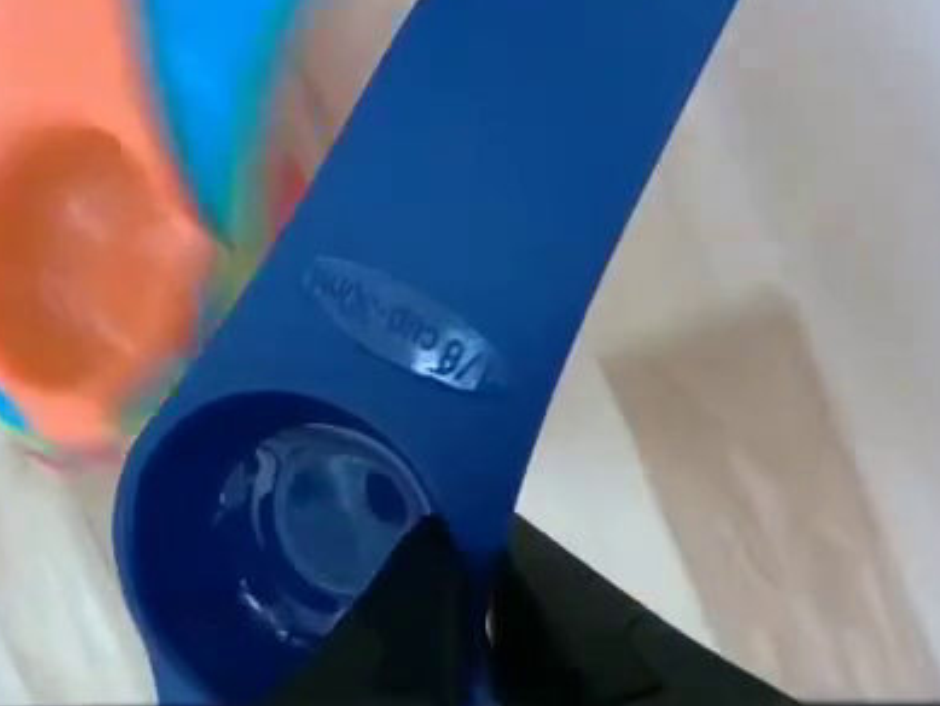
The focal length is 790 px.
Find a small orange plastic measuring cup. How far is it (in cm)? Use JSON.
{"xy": [78, 247], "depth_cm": 16.2}
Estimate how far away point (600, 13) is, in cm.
10.2
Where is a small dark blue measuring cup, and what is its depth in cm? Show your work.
Position in the image: (346, 426)
Opposite edges: (270, 259), (555, 380)
Size in pixels = √((555 − 270)² + (380 − 259)²) = 310 px
Actual size ≈ 4.0 cm
Depth = focal length × actual size ÷ size in pixels = 790 × 4.0 ÷ 310 = 10.2 cm
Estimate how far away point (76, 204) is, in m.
0.16
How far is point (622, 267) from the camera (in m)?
0.19
